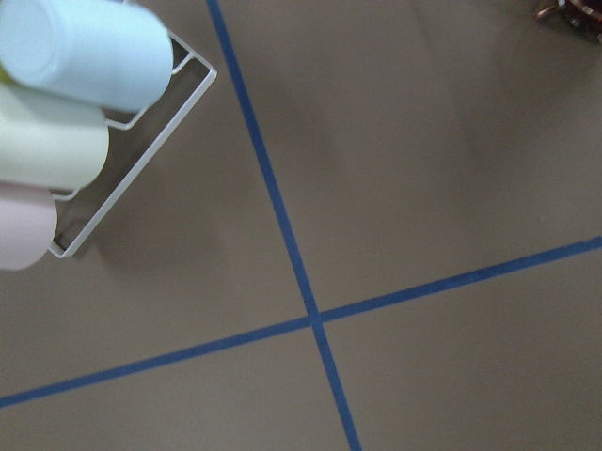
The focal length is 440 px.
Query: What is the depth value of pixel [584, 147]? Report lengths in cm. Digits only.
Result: 35.3
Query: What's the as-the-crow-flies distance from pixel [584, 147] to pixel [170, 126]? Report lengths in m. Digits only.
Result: 0.347
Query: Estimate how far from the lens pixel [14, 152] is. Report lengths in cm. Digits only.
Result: 25.4
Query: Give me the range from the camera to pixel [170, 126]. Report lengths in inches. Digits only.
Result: 15.2
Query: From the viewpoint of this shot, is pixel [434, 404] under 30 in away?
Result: yes
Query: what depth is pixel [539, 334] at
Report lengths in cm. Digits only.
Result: 36.4
